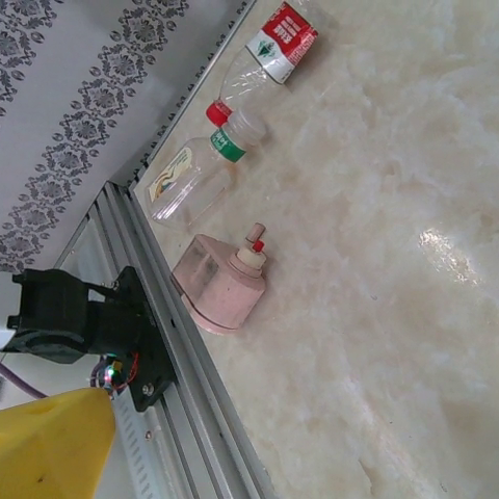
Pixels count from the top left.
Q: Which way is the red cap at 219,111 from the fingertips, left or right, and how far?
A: 4.1 in left
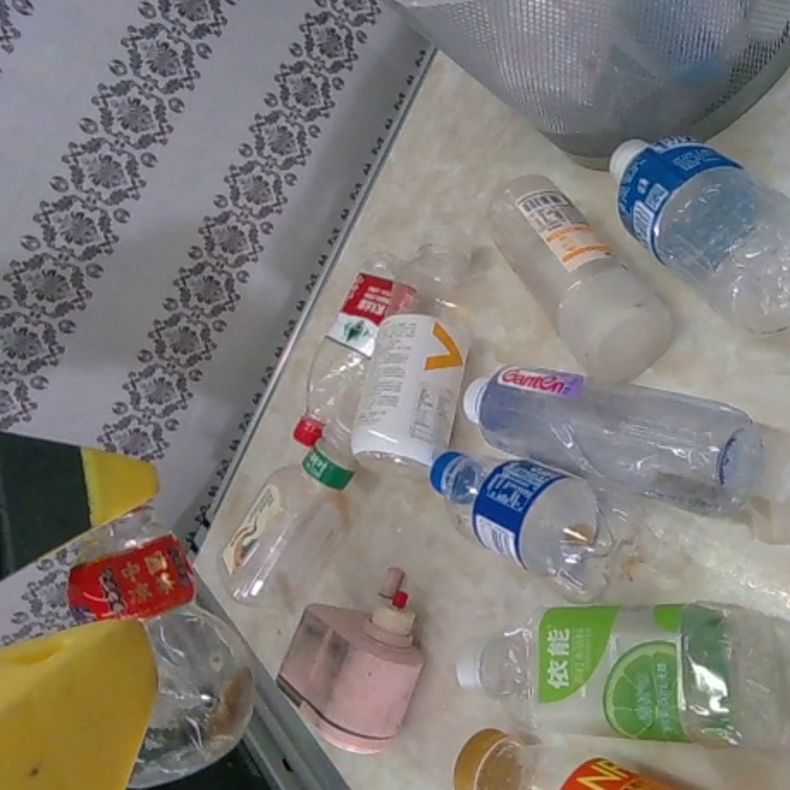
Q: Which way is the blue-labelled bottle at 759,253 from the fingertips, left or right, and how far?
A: 5.2 in right
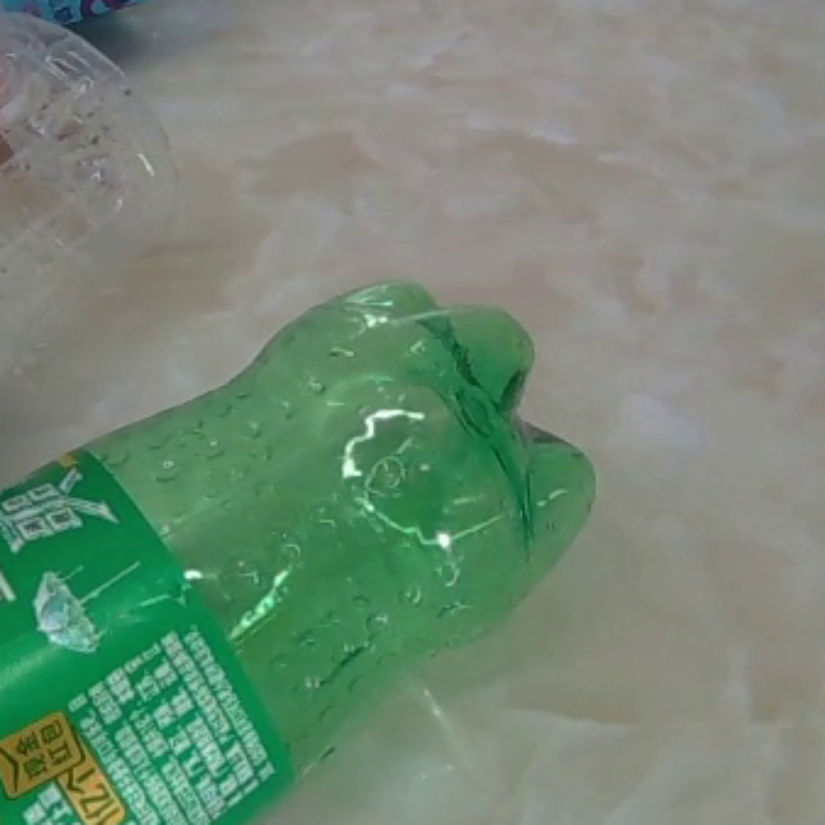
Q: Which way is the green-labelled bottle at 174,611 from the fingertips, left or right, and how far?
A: 1.3 in left
